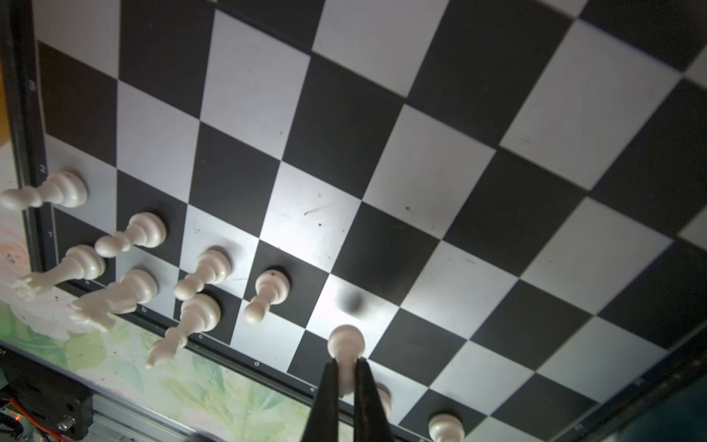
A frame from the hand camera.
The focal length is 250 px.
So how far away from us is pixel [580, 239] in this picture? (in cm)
9.3 centimeters

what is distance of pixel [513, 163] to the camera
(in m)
0.088 meters

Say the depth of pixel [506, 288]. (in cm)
10.5 centimeters

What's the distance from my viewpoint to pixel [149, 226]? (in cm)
11.4 centimeters

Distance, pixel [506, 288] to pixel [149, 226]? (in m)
0.161 meters

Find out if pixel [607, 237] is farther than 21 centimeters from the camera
nope

